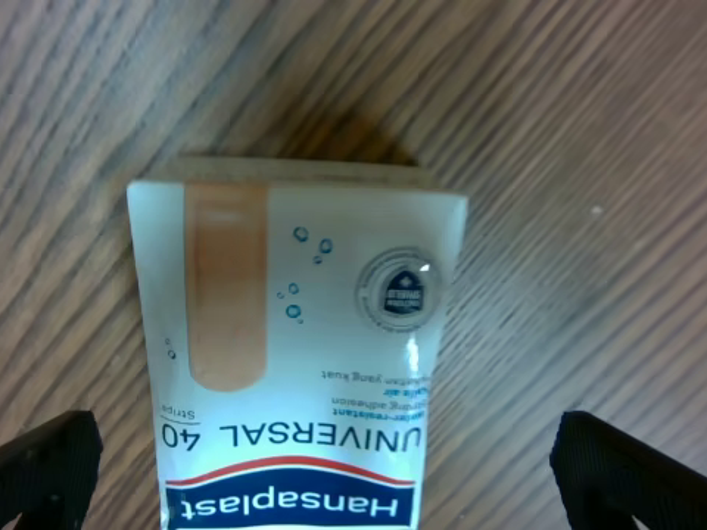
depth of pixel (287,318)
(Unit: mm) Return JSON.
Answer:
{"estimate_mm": 118}
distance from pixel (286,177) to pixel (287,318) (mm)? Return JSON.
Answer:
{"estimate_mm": 37}
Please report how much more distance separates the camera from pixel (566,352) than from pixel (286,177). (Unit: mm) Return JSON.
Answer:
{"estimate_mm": 58}
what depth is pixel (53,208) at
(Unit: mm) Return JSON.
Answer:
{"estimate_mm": 135}
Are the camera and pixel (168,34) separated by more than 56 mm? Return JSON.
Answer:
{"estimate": true}
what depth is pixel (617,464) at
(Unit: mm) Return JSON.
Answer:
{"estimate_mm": 77}
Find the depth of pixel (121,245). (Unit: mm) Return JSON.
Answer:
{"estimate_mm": 142}
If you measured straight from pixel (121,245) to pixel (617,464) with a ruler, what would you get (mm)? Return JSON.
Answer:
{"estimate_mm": 135}
